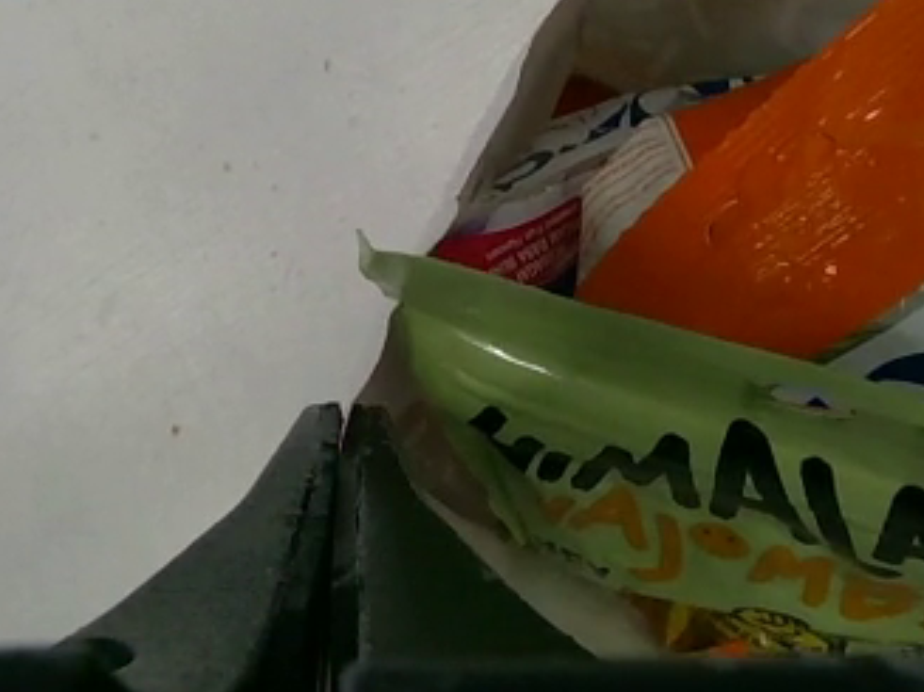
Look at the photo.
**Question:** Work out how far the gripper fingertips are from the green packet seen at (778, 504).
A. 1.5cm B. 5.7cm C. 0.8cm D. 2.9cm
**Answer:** B.

